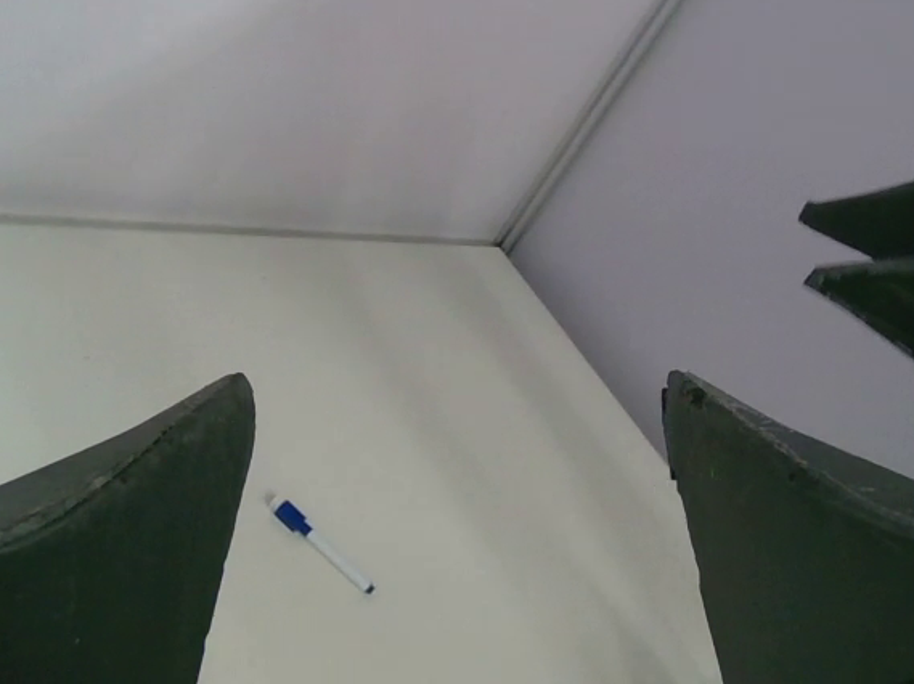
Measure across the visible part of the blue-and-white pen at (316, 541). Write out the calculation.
Real span ≈ 11.8 cm
Edge pixels: (269, 494), (368, 593)
Apparent span = sqrt((368 - 269)^2 + (593 - 494)^2) = 140 px
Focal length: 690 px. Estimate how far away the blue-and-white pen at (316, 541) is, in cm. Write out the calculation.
Distance = focal length * real span / apparent span = 690 * 11.8 / 140 = 58.2 cm
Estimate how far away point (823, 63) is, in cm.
81.3
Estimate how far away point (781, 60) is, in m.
0.847
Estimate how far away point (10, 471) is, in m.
0.500
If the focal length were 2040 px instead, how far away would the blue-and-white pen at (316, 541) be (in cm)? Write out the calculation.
Distance = focal length * real span / apparent span = 2040 * 11.8 / 140 = 171.9 cm
